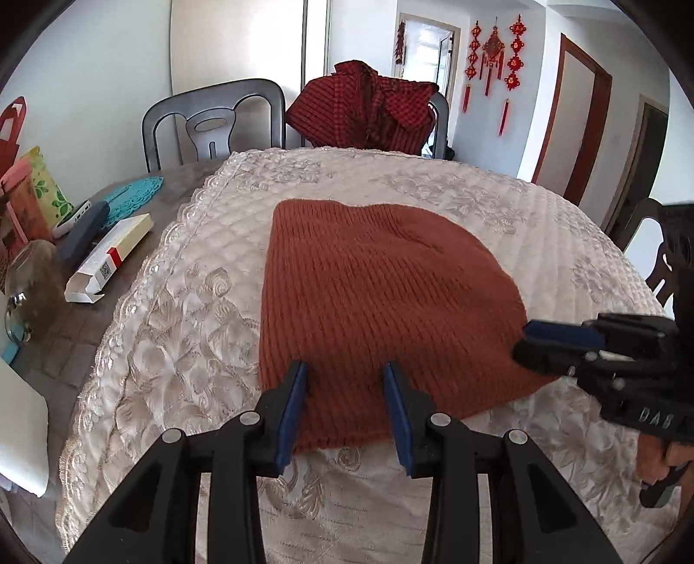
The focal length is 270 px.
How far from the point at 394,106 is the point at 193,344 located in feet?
2.489

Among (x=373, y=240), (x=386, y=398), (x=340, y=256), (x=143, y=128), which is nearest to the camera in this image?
(x=386, y=398)

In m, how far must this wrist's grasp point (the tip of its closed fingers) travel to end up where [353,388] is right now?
0.020

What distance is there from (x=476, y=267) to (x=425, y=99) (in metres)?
0.702

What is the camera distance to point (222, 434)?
0.066 m

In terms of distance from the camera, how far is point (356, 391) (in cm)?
11.2

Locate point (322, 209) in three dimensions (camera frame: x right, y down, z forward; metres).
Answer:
(-0.018, -0.078, 0.228)

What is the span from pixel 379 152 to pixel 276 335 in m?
0.484

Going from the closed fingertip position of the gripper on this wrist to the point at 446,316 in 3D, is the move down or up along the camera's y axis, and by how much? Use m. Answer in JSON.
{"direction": "up", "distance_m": 0.025}

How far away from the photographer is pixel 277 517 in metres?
0.091

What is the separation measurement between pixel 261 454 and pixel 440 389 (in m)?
0.082

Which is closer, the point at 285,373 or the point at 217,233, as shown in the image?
the point at 285,373

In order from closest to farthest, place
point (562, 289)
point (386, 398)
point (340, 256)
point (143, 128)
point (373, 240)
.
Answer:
point (386, 398)
point (340, 256)
point (373, 240)
point (562, 289)
point (143, 128)

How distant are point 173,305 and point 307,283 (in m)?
0.117

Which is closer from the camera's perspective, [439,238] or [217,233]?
[439,238]

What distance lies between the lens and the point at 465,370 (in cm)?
11.3

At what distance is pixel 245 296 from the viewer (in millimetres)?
191

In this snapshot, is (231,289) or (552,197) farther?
(552,197)

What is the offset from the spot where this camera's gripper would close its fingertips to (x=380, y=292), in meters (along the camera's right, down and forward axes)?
(0.021, -0.037, 0.014)

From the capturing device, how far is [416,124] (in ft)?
2.007

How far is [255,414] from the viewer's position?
0.077 metres

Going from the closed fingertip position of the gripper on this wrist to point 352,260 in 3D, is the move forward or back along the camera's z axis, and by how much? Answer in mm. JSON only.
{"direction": "forward", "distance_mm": 30}

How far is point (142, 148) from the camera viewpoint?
49.3cm

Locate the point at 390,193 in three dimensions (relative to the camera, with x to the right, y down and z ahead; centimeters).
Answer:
(6.4, -13.9, 33.4)

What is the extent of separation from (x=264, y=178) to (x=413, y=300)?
0.315m

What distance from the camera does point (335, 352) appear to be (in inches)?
4.61

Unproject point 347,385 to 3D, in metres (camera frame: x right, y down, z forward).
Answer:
(0.002, 0.038, 0.112)
